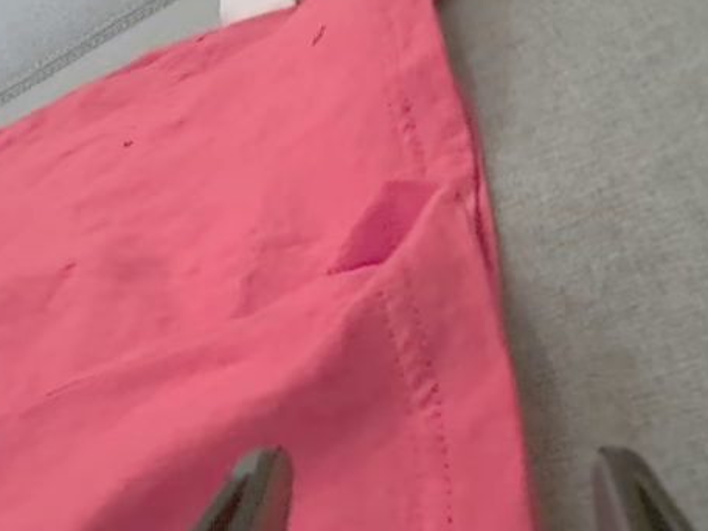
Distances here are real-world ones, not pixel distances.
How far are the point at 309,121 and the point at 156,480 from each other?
11.4 cm

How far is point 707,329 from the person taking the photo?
132 millimetres

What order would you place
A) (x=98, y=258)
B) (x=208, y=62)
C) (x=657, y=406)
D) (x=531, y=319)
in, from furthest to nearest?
(x=208, y=62) > (x=98, y=258) > (x=531, y=319) > (x=657, y=406)

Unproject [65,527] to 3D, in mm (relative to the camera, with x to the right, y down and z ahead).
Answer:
(-55, 50, 145)

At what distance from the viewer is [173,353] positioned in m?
0.17

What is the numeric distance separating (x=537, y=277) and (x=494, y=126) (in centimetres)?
5.4

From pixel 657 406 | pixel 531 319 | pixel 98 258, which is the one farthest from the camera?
pixel 98 258

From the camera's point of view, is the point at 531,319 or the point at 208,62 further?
the point at 208,62

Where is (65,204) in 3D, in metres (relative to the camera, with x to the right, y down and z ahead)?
(-0.091, -0.018, 0.262)

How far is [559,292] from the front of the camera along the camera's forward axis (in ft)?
0.50

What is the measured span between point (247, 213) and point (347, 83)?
0.05 metres

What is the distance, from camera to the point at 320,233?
18.5cm

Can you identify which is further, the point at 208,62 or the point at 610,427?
the point at 208,62

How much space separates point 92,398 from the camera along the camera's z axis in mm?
170

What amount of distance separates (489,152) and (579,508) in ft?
0.32

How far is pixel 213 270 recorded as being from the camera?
7.73 inches

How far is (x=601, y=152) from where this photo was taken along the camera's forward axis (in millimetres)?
174

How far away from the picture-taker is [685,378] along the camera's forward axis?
0.421 feet

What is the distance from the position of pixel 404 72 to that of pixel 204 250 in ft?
0.23

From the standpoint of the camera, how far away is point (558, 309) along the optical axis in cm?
15.1

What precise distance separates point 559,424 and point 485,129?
0.09m

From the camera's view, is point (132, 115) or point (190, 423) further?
point (132, 115)

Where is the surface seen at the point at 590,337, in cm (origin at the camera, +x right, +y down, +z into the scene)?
(4.5, 1.3, 14.3)
